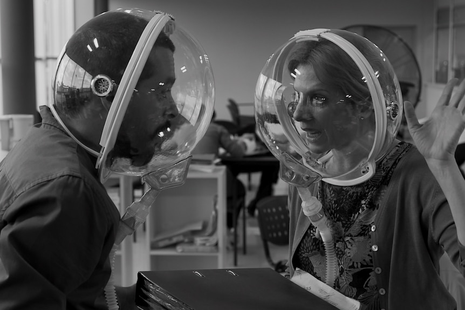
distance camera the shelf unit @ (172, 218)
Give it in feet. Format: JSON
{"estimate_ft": 15.5}
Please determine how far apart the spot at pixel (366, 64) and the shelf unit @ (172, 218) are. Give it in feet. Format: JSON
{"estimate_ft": 7.9}
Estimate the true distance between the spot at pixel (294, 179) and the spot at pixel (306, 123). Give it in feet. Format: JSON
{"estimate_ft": 0.5}
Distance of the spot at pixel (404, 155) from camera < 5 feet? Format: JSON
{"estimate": false}
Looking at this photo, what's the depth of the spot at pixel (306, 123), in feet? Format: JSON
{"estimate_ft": 8.4}
